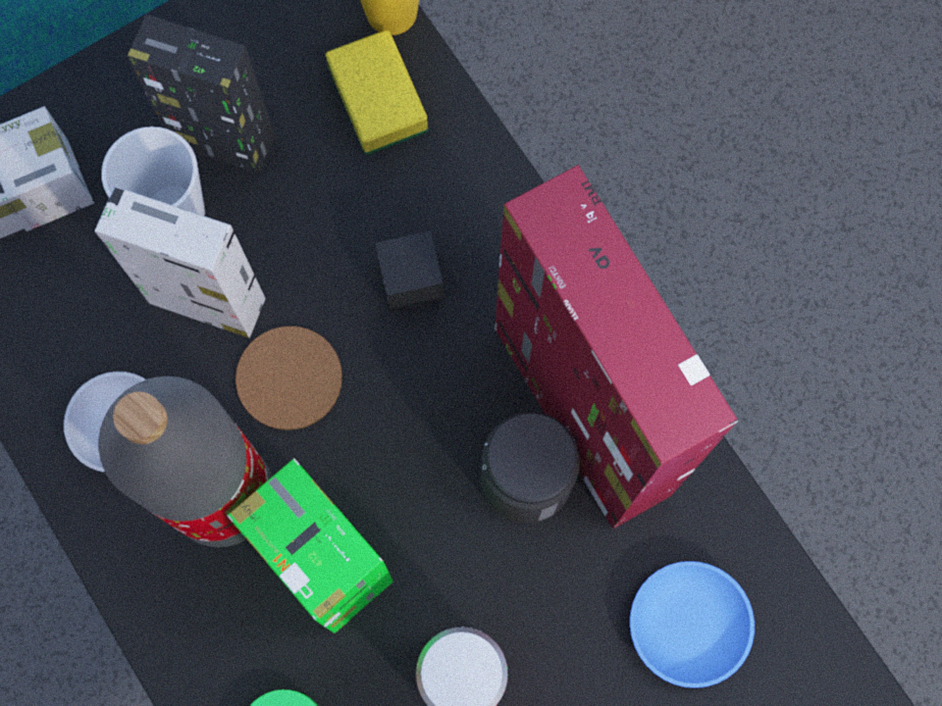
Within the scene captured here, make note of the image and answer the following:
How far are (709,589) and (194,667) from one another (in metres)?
0.420

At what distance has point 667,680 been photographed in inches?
44.26

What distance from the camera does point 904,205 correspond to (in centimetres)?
208.8

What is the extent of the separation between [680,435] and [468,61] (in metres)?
1.356

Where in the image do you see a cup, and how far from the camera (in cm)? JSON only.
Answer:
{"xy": [155, 168], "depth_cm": 121.4}

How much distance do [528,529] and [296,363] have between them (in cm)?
23.9

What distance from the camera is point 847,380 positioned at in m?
2.021

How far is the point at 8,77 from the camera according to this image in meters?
1.438

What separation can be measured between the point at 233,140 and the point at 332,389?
0.736 ft

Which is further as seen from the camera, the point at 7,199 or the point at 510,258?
the point at 7,199

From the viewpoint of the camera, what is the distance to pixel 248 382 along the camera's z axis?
3.949 ft

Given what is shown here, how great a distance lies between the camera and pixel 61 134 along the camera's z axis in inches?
48.28

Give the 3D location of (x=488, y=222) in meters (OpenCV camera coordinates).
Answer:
(0.015, -0.114, 1.245)

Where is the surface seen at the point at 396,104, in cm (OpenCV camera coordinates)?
(-6.4, -21.6, 123.9)

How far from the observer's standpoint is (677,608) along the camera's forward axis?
1157 mm

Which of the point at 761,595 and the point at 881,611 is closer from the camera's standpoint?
the point at 761,595

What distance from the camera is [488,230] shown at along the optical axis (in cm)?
124.3

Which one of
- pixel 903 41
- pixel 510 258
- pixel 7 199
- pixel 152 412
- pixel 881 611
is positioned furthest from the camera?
pixel 903 41

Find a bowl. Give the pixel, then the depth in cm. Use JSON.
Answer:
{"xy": [692, 624], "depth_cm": 115.4}
